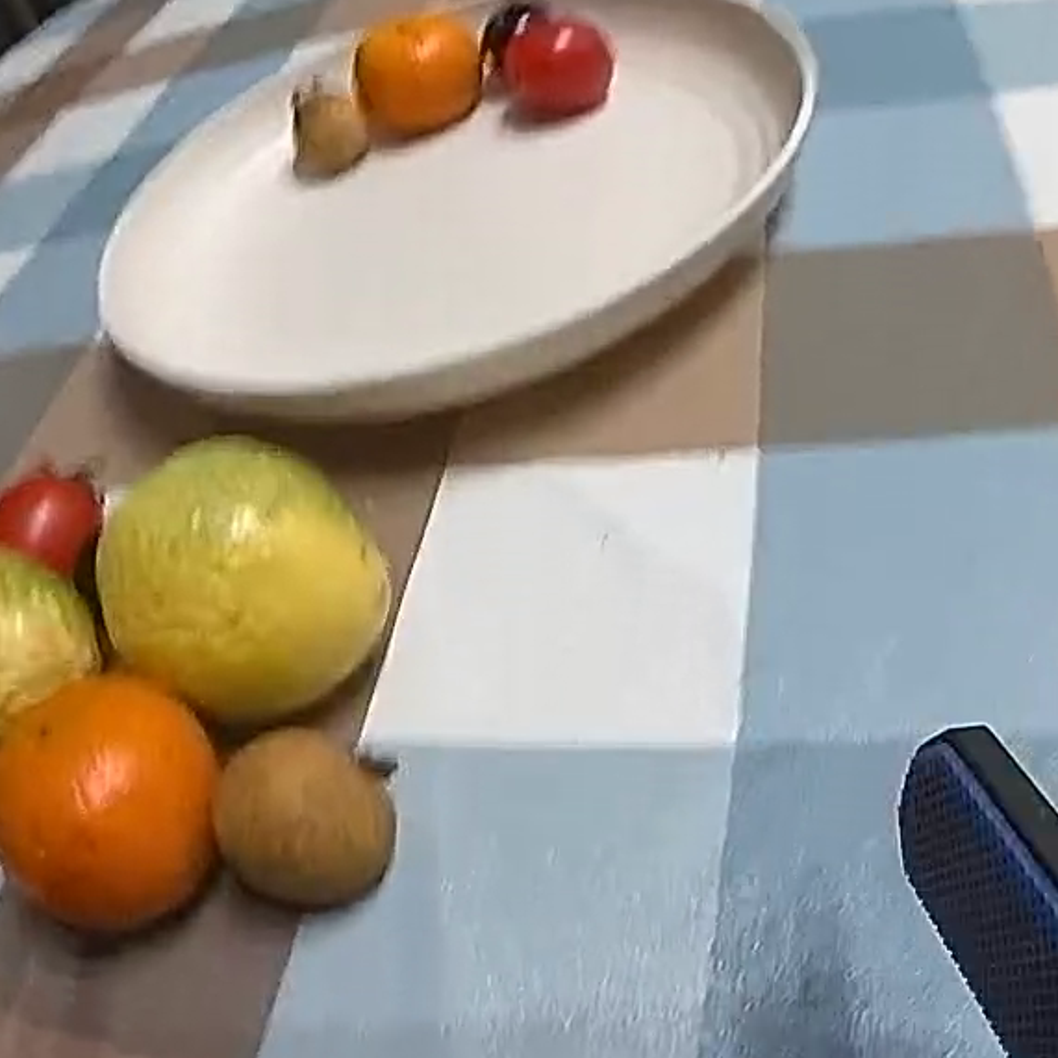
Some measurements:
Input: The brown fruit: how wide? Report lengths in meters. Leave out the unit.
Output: 0.03
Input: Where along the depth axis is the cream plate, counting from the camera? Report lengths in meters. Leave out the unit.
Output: 0.29
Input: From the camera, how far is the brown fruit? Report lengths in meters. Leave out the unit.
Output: 0.17
